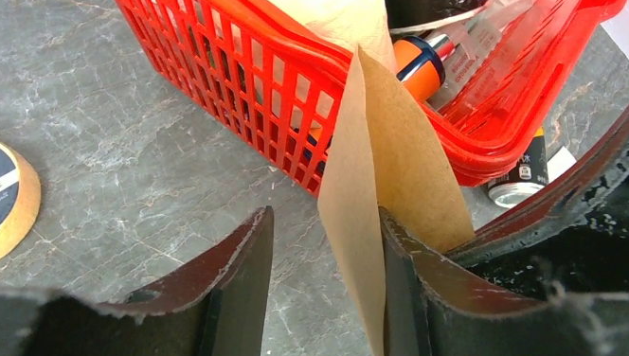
Checking: how far is the red basket at (231,13) from my camera right now in millimeters? Just the number. 168
What distance separates the red basket at (231,13) from the spot at (112,228) in millimeters? Just the number. 265
depth from camera for the spot at (112,228)
I need it in millimeters. Just the number. 362
What is the distance between the camera and the spot at (101,14) in millimeters? Just the number. 438
Depth reading at the spot at (473,196) in millimeters? Just the number. 427
need distance the spot at (473,196) to the spot at (448,169)
I need it in millimeters. Just the number. 323
